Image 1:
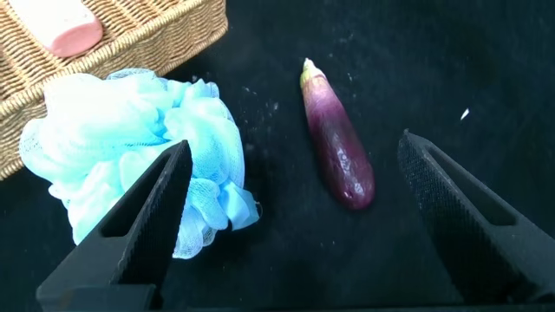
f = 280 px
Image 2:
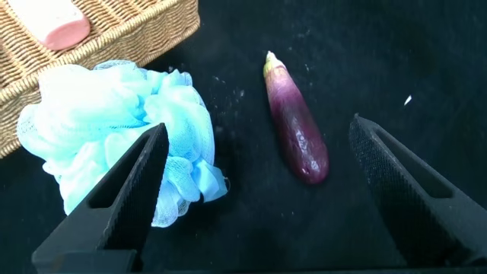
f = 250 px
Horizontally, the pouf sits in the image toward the left.
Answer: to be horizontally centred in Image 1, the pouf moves right.
